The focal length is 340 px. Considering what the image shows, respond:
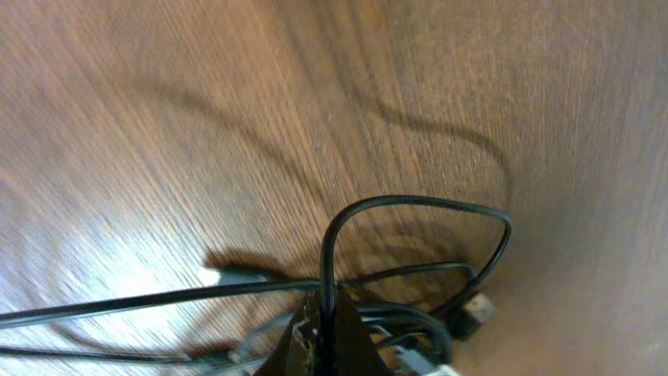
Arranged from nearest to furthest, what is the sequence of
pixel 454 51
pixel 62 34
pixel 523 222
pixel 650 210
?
pixel 62 34, pixel 454 51, pixel 523 222, pixel 650 210

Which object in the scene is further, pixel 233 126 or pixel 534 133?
pixel 534 133

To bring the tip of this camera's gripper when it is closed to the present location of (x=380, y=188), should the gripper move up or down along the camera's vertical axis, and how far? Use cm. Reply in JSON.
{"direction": "up", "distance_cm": 3.4}

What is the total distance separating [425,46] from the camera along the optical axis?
125 millimetres

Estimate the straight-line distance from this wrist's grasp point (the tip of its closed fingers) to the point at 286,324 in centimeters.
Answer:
9.0

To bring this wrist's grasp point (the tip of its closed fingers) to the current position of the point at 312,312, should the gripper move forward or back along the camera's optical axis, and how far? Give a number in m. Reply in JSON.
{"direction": "back", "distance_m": 0.017}

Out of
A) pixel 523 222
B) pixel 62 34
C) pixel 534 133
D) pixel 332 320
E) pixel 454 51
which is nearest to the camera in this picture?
pixel 332 320

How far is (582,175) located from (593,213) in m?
0.03

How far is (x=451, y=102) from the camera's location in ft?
0.46

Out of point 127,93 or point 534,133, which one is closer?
point 127,93

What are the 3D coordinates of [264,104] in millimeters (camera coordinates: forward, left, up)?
(119, 25, 29)

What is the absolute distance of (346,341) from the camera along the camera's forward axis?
0.07 m

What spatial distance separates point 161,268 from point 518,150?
168 mm

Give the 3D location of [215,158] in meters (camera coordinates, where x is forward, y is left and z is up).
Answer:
(0.124, 0.044, 0.011)

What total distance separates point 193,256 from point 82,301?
4.8 centimetres

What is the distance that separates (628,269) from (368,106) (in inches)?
9.57

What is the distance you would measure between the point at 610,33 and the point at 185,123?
177mm

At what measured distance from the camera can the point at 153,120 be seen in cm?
11.2

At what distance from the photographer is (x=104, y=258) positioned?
0.428 ft

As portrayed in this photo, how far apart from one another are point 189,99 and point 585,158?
0.19 metres

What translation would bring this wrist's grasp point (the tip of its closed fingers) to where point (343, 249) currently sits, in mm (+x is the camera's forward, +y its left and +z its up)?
(65, -5, 5)

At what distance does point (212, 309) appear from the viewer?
0.513ft

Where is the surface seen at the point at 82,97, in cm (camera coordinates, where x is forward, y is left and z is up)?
(10.4, 7.8, 2.8)

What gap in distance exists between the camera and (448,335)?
8.25 inches

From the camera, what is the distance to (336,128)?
13.1cm

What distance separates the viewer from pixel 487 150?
0.16m

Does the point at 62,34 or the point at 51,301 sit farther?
the point at 51,301
